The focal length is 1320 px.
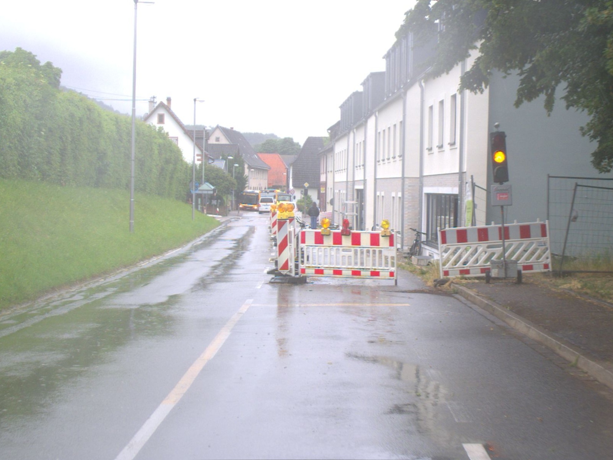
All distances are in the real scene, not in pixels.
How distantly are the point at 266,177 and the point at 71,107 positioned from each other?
21.4 meters

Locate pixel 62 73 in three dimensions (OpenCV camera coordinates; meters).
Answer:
(-8.21, -5.23, 44.18)

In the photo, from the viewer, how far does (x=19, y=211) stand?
93.1 ft

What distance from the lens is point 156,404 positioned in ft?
33.3

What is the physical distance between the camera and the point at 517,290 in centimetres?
2142

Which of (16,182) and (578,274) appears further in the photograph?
(16,182)

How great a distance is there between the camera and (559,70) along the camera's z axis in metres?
22.8

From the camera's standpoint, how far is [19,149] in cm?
3903

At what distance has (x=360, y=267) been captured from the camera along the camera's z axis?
26331mm

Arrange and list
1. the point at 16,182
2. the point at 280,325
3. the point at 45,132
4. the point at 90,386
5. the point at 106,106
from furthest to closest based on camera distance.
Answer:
the point at 106,106, the point at 45,132, the point at 16,182, the point at 280,325, the point at 90,386

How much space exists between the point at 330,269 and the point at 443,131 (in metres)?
15.3

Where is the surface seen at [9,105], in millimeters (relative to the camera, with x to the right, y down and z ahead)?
(-8109, -3389, 35875)

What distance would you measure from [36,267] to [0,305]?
16.1ft

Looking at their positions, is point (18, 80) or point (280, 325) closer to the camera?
point (280, 325)

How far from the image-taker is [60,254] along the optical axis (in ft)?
88.2

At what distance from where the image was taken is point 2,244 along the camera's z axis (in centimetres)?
2410

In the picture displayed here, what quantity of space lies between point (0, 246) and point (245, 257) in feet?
17.7

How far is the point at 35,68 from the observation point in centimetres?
4108

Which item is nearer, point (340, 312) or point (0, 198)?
point (340, 312)

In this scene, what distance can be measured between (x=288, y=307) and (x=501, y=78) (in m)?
6.42

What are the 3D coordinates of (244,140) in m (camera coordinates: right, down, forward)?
(-1.24, -1.78, 26.43)

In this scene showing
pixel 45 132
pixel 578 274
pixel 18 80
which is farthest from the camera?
pixel 45 132

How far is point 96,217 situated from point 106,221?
0.77m
